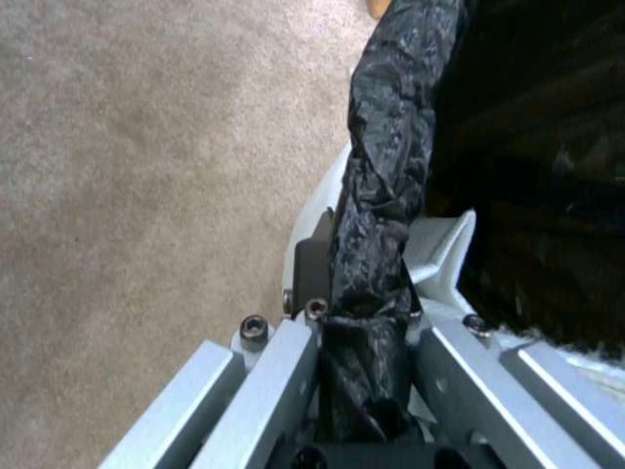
- Range to the spot at (99, 30)? Round it.
- Approximately 19 inches
- Depth to the spot at (186, 335), please. Round it.
- Approximately 16 inches
- Pick the farther one: the spot at (190, 208) or the spot at (385, 170).
- The spot at (190, 208)
- Is the spot at (198, 198) farther from the camera than the spot at (340, 359)?
- Yes
